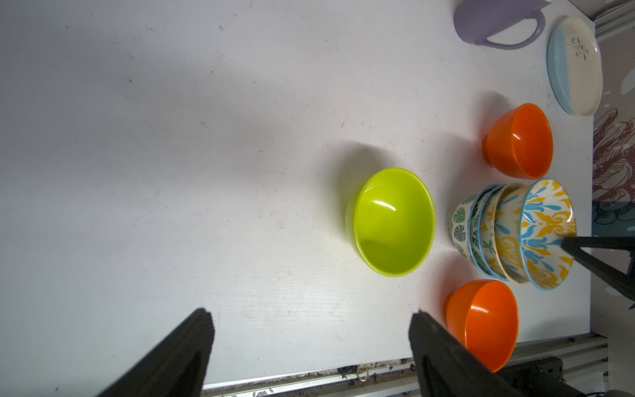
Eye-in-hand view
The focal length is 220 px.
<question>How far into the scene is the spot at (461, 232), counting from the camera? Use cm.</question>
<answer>Approximately 30.6 cm.</answer>
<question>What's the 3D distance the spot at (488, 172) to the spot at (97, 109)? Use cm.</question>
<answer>Approximately 53.8 cm.</answer>
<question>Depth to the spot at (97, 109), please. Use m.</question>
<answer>Approximately 0.201 m.</answer>
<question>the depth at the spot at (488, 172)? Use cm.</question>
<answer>Approximately 38.9 cm.</answer>
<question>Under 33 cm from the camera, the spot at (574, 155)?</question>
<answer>No.</answer>
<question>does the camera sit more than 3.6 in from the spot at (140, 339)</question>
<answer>Yes.</answer>
